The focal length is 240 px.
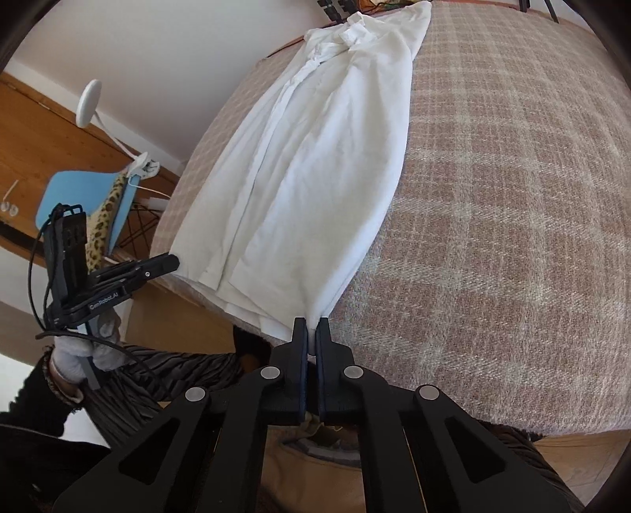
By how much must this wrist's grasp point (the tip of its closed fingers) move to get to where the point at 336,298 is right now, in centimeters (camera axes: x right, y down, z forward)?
(1.4, -1.5, 0.7)

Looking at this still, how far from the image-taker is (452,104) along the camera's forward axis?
0.437 feet

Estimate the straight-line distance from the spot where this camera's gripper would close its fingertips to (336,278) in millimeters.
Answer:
30

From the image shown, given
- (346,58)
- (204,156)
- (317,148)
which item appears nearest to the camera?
(317,148)

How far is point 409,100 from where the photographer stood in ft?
0.495

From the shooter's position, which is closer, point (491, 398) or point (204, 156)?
point (491, 398)

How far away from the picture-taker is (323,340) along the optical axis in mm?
105

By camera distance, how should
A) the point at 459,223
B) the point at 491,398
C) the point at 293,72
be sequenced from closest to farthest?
the point at 491,398 → the point at 459,223 → the point at 293,72

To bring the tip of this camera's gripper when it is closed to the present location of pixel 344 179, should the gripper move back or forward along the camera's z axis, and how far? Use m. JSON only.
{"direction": "forward", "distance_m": 0.028}

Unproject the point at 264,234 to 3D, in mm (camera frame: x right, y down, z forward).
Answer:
(-35, -20, 184)

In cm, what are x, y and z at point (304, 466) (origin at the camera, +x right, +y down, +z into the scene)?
(-0.9, 31.6, 27.6)

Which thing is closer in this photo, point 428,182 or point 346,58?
point 428,182

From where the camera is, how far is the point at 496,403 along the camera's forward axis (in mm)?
73

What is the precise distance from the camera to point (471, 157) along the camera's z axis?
0.381 ft

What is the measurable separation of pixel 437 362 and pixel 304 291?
87mm

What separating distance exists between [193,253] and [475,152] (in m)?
0.269

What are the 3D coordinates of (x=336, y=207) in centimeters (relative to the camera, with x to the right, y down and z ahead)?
(1.7, -3.4, 15.4)

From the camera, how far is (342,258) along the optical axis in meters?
0.137

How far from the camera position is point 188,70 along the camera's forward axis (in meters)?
0.619

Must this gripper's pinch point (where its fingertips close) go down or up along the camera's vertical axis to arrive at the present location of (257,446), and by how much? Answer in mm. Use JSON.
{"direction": "down", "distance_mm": 17}

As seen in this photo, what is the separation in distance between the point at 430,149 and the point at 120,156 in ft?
5.508

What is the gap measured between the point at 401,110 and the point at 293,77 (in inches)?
7.59

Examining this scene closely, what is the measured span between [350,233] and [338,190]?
36mm

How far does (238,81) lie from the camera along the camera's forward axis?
0.670 meters

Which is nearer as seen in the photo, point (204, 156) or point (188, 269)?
point (188, 269)

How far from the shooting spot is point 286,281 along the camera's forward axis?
0.527ft

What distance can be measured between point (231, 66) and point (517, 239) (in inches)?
35.21
